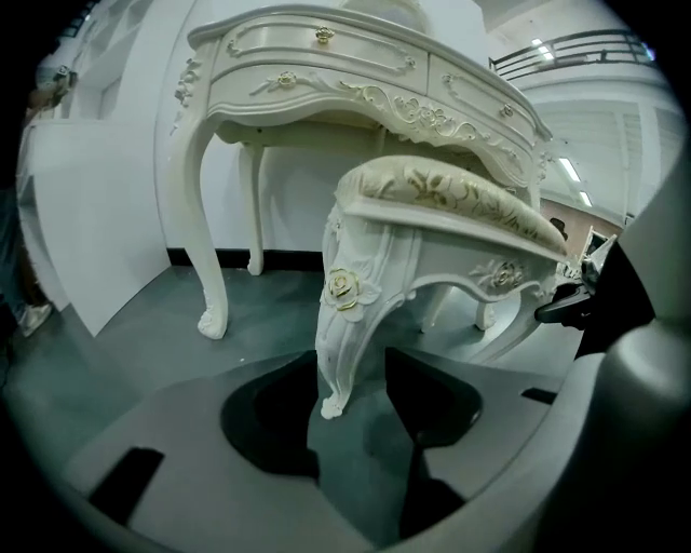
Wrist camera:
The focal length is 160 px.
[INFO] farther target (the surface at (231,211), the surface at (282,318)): the surface at (231,211)
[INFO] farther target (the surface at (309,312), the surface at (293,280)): the surface at (293,280)
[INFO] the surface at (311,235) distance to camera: 735 mm
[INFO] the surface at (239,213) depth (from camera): 633 mm
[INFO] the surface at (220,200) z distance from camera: 588 mm
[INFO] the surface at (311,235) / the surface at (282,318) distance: 394 mm
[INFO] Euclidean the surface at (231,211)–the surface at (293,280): 431 mm
